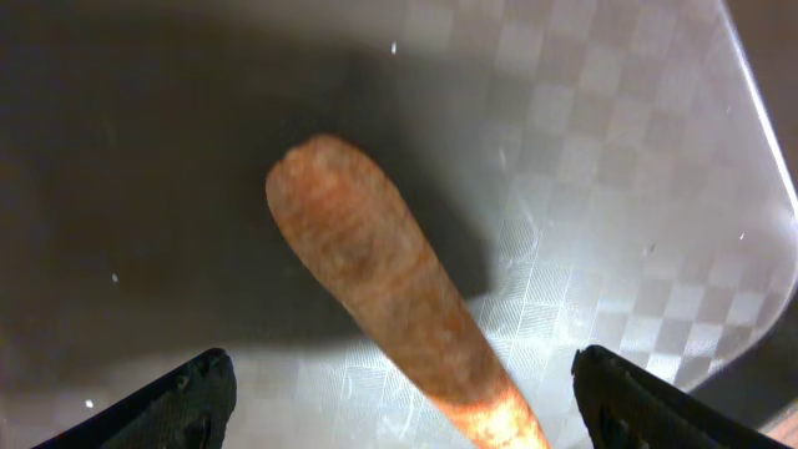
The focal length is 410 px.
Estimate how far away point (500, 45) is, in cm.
10.4
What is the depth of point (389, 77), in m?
0.101
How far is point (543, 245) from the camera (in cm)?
11.7
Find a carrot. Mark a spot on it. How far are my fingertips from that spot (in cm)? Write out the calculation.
Where the fingertips would meet: pixel (397, 368), depth ~ 9.5 cm
Carrot: pixel (350, 230), depth ~ 8.1 cm
Forward = object depth - fingertip depth = 8.1 - 9.5 = -1.4 cm
Right of the fingertips ~ -0.9 cm
Down from the fingertips ~ -3.3 cm
Total distance = sqrt(forward**2 + right**2 + down**2) = sqrt((-1.4)**2 + (-0.9)**2 + (-3.3)**2) = 3.7 cm
